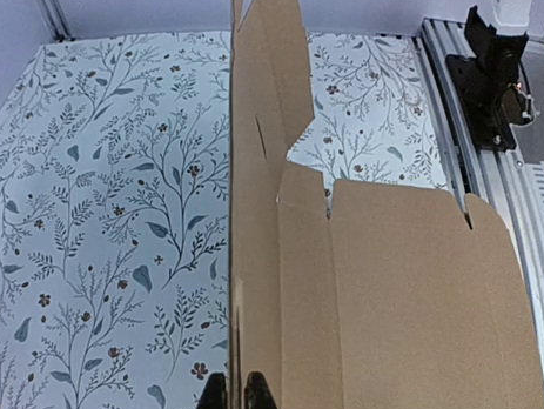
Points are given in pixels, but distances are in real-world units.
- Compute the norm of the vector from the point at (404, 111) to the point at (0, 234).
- around 586 mm
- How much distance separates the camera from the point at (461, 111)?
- around 541 mm
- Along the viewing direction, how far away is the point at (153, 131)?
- around 531 mm
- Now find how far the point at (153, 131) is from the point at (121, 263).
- around 198 mm
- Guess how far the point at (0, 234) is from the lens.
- around 447 mm
